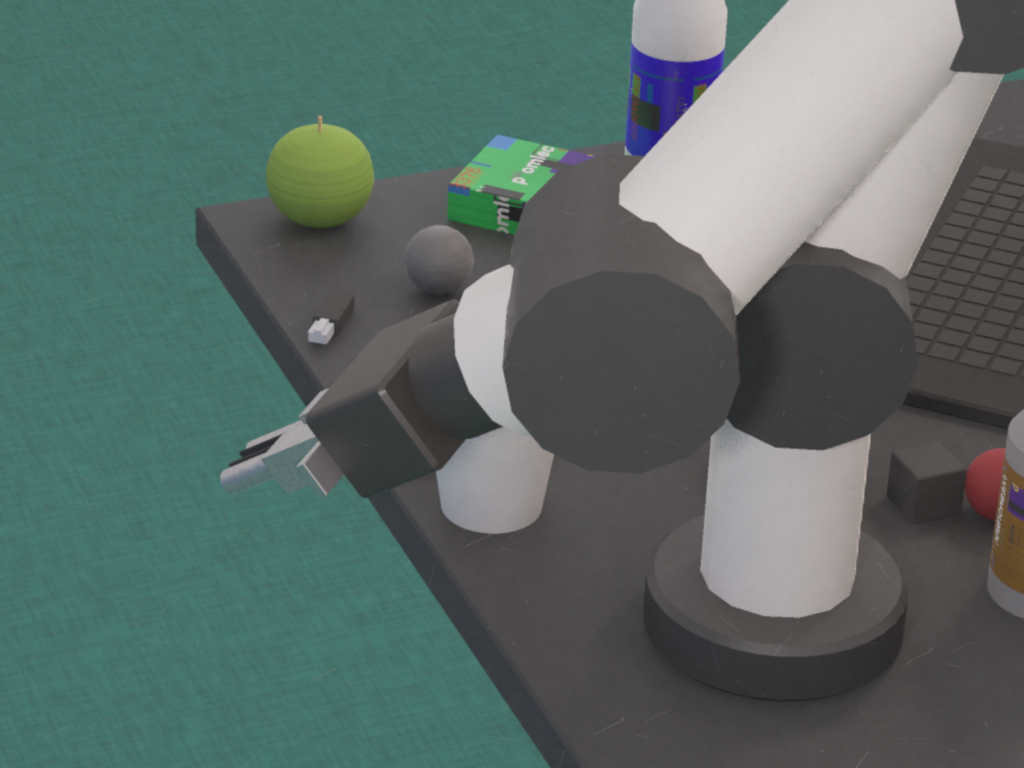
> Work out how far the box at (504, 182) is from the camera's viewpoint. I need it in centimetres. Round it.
The box at (504, 182) sits about 202 centimeters away.
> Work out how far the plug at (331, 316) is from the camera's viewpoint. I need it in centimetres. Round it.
The depth is 189 centimeters.
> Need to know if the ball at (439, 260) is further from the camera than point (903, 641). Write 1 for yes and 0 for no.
1
